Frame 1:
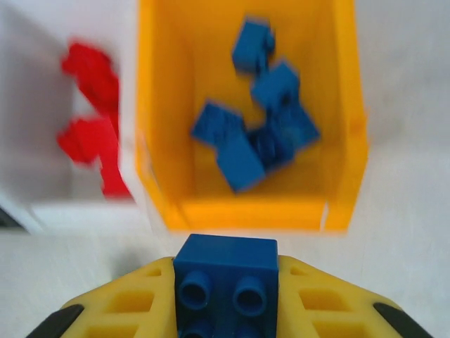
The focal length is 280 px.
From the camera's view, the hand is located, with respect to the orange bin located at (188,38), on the right.
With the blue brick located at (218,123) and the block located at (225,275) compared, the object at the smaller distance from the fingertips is the block.
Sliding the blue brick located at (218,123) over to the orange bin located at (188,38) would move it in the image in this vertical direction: up.
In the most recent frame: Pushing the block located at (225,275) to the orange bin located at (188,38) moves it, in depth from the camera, farther
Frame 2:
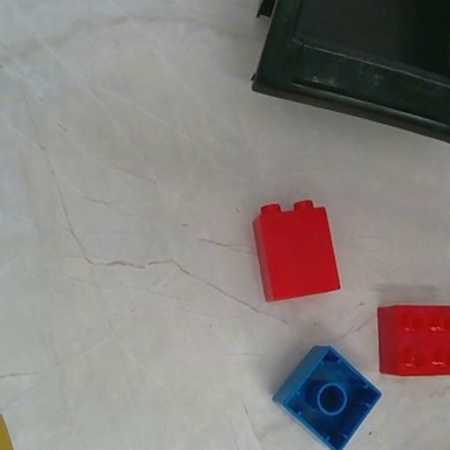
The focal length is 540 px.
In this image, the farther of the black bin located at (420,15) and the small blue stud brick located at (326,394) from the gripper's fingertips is the black bin.
